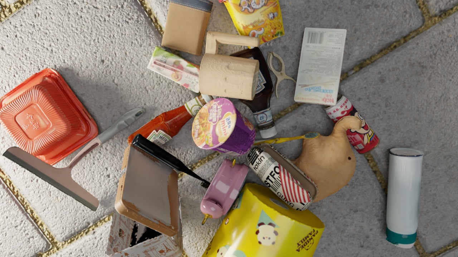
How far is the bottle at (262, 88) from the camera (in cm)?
70.8
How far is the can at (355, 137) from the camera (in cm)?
71.3
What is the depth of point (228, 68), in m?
0.598
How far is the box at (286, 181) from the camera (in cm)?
68.2
